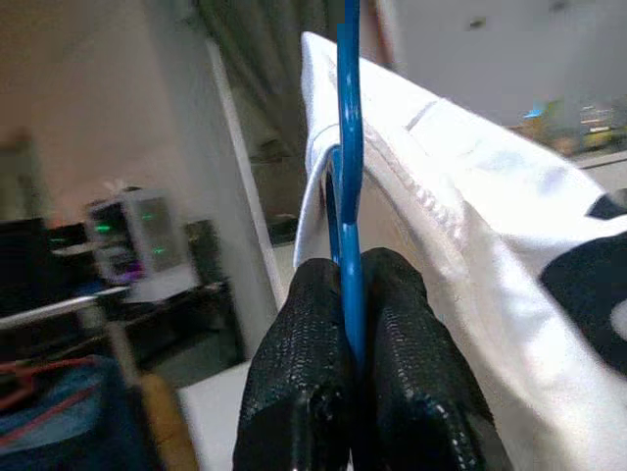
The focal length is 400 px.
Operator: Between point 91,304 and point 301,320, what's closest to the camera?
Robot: point 301,320
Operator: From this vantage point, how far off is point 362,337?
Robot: approximately 7.0 centimeters
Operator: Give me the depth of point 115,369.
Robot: approximately 85.0 centimeters
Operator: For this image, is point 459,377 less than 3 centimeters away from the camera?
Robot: no
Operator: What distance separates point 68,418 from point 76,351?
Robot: approximately 13.4 centimeters
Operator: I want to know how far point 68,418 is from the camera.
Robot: approximately 81.2 centimeters
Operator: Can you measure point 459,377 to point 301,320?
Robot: approximately 2.6 centimeters
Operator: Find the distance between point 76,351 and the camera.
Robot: approximately 87.1 centimeters
